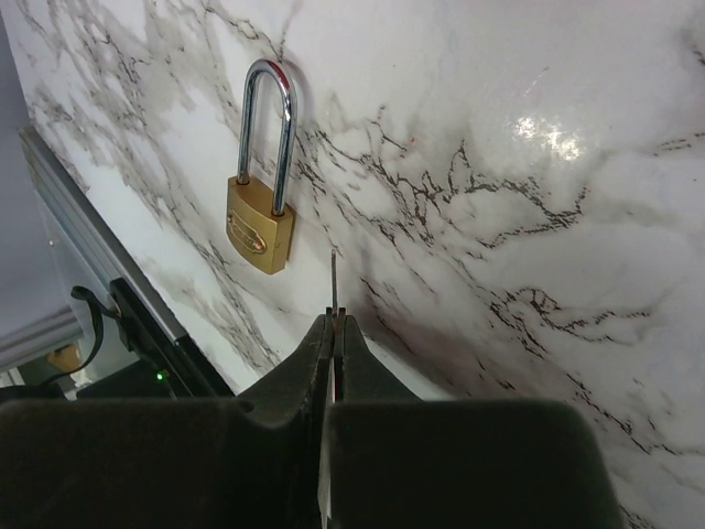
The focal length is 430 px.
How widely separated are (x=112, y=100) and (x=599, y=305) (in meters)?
0.251

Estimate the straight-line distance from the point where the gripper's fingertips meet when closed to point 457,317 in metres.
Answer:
0.045

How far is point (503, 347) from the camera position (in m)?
0.114

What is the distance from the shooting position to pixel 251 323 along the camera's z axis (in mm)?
215

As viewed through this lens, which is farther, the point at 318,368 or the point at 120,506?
the point at 318,368

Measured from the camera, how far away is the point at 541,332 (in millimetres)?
104

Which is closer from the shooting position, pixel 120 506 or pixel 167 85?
pixel 120 506

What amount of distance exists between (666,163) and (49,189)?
1.656ft

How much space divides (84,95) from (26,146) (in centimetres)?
22.8

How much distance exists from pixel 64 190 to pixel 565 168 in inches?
17.31

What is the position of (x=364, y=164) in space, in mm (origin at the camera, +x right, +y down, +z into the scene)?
(2, -29, 123)

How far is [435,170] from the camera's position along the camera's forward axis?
0.352 feet

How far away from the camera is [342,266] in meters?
0.148

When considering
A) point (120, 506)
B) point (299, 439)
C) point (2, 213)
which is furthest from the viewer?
point (2, 213)

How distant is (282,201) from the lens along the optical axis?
147 millimetres

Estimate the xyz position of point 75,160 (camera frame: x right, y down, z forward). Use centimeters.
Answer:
(-21.3, -8.1, 32.5)

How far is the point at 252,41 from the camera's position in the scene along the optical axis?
5.36 inches

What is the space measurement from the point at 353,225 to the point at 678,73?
0.286ft

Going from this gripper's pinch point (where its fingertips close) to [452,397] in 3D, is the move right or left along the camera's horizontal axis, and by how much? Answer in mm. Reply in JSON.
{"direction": "right", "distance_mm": 36}

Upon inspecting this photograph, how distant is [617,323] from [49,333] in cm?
71.0

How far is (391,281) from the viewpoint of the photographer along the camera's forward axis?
13.3 cm

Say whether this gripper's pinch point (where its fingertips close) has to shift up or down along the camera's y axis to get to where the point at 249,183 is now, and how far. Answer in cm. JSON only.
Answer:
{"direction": "up", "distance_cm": 5.0}

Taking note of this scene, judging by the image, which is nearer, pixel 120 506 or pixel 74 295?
pixel 120 506

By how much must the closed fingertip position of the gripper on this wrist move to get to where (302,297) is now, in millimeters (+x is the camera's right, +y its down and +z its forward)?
(-15, -8, 24)

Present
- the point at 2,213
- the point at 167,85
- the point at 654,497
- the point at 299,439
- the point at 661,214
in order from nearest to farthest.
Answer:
the point at 299,439, the point at 661,214, the point at 654,497, the point at 167,85, the point at 2,213

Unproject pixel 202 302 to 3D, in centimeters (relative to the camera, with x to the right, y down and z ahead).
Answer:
(-8.9, 2.1, 25.2)

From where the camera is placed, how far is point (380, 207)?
125mm
